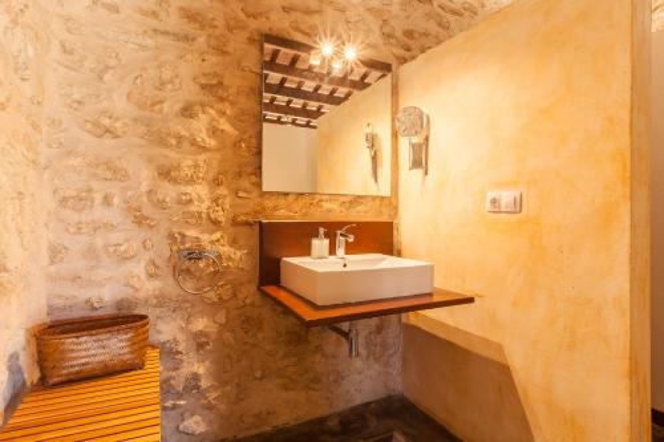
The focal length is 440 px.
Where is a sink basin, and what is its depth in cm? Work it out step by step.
Pixel: (356, 278)
Endpoints: (282, 278), (432, 278)
Size in the image = 432 - 282 = 150 px
Real size ≈ 59.1 cm
Depth = focal length · real size / size in the image = 440 · 59.1 / 150 = 173.4 cm
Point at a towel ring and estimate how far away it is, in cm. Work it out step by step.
Pixel: (197, 258)
Endpoints: (174, 275), (218, 259)
Size in the image = √((218 - 174)² + (275 - 259)²) = 47 px
Real size ≈ 19.7 cm
Depth = focal length · real size / size in the image = 440 · 19.7 / 47 = 184.4 cm
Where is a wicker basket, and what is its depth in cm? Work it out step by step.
Pixel: (92, 347)
Endpoints: (39, 357), (146, 335)
Size in the image = √((146 - 39)² + (357 - 335)²) = 109 px
Real size ≈ 38.0 cm
Depth = focal length · real size / size in the image = 440 · 38.0 / 109 = 153.4 cm
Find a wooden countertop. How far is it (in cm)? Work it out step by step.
Pixel: (360, 309)
Endpoints: (264, 294), (474, 299)
Size in the image = √((474 - 264)² + (299 - 294)²) = 210 px
Real size ≈ 77.7 cm
Depth = focal length · real size / size in the image = 440 · 77.7 / 210 = 162.8 cm
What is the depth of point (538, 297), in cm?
168.6
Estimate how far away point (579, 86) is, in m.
1.541
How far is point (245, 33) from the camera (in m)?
1.980
